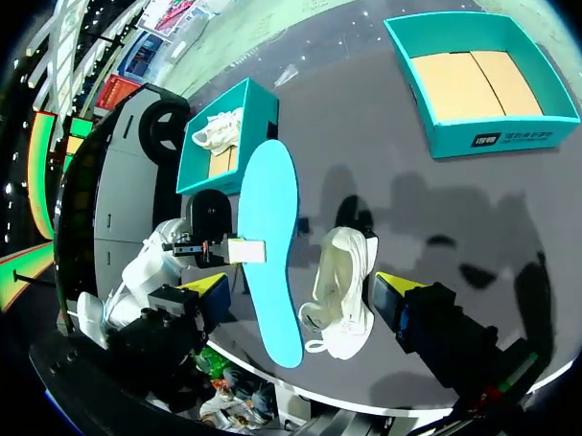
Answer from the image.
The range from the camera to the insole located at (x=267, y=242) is 20 cm.
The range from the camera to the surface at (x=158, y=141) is 215 cm.
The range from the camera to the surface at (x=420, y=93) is 23 cm.
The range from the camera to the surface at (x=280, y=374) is 50 cm.
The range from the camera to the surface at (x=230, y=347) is 65 cm.
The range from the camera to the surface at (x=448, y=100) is 28 cm.
